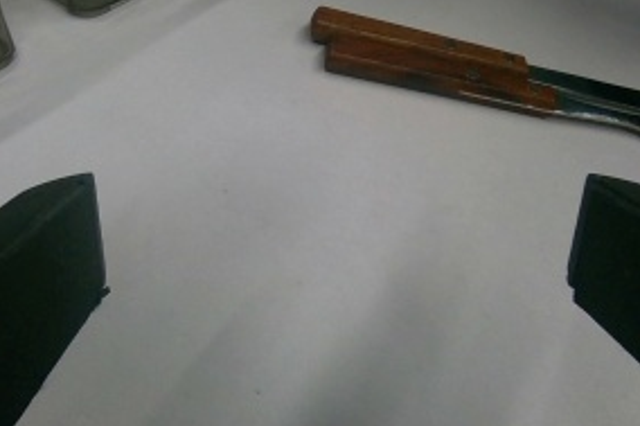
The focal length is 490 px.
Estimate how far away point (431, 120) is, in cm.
19.8
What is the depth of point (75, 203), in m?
0.074
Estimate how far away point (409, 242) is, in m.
0.159
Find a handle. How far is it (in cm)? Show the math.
Location: (372, 61)
Opposite edges: (328, 52), (556, 100)
Size in the image = sqrt((556 - 328)^2 + (100 - 52)^2) = 233 px
Actual size: about 9.6 cm
Depth = focal length * actual size / size in the image = 490 * 9.6 / 233 = 20.2 cm
